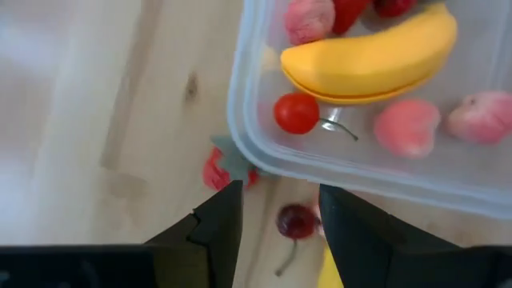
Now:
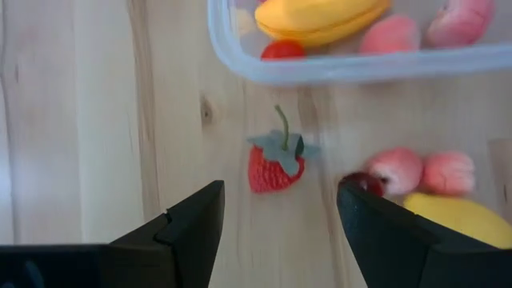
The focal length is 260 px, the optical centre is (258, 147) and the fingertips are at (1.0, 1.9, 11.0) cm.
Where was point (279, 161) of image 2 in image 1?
[230, 172]
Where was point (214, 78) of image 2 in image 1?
[211, 62]
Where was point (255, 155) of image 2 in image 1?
[213, 157]
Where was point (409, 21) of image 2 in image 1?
[432, 108]
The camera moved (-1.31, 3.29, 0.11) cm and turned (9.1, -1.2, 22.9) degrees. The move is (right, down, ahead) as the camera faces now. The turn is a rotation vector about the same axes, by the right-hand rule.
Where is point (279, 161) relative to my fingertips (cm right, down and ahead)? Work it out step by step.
In image 1: (230, 172)
Lens distortion: small
Corrected for the turn = (230, 172) rotated by (-9.1, 1.2, -22.9) degrees = (255, 222)
Shift in y = 222 − 161 = 61 px
Pixels from centre = 222 − 147 = 75 px
Depth = (focal length × move down − pixels from centre × move ahead) / shift = (260 × 3.29 − 75 × 0.11) / 61 = (855.4 − 8.25) / 61 = 847.15 / 61 = 13.9 cm
Right of the camera = (x − centre x) × depth / focal length = (279 − 258) × 13.9 / 260 = 1.1 cm
Down from the camera = (y − centre y) × depth / focal length = (161 − 147) × 13.9 / 260 = 0.7 cm
Offset = (right, down, depth) − fingertips = (1.1, 0.7, 13.9) − (1.0, 1.9, 11.0) = (0.1, -1.2, 2.9) cm
Between the fingers? no
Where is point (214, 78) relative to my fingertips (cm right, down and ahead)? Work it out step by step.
In image 1: (211, 62)
Lens distortion: small
Corrected for the turn = (211, 62) rotated by (-9.1, 1.2, -22.9) degrees = (198, 128)
Shift in y = 128 − 78 = 50 px
Pixels from centre = 128 − 147 = -19 px
Depth = (focal length × move down − pixels from centre × move ahead) / shift = (260 × 3.29 − (-19) × 0.11) / 50 = (855.4 − (-2.09)) / 50 = 857.49 / 50 = 17.1 cm
Right of the camera = (x − centre x) × depth / focal length = (214 − 258) × 17.1 / 260 = -2.9 cm
Down from the camera = (y − centre y) × depth / focal length = (78 − 147) × 17.1 / 260 = -4.5 cm
Offset = (right, down, depth) − fingertips = (-2.9, -4.5, 17.1) − (1.0, 1.9, 11.0) = (-3.9, -6.4, 6.1) cm
Between the fingers? no
